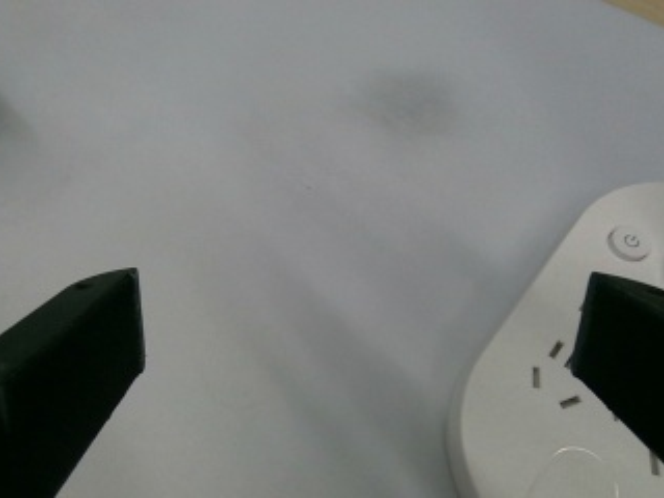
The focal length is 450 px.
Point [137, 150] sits 271 millimeters from the camera.
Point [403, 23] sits 312 millimeters from the camera.
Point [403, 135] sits 266 millimeters from the camera.
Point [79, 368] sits 68 millimeters from the camera.
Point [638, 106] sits 268 millimeters from the camera.
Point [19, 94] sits 300 millimeters from the camera.
